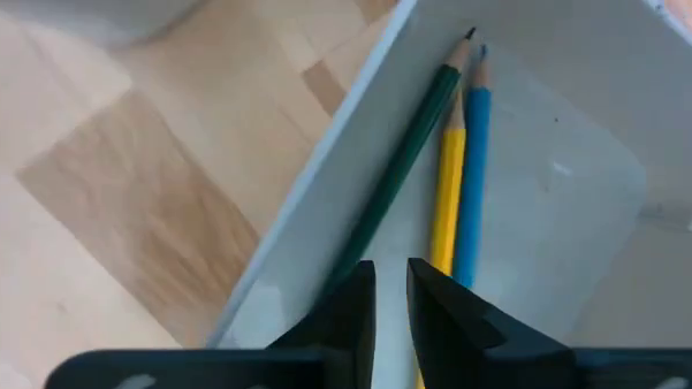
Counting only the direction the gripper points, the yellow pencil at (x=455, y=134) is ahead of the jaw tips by 3.5 centimeters.
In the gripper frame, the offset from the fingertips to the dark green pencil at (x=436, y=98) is 1.8 centimeters right, 4.8 centimeters up and 3.7 centimeters forward.
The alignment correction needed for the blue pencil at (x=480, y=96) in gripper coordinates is 3.4 centimeters right and 4.9 centimeters up.
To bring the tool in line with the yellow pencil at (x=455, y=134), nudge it right.
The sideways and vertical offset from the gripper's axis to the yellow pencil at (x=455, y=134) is 2.5 centimeters right and 3.6 centimeters up.
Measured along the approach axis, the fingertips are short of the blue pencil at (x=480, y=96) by 3.9 centimeters.
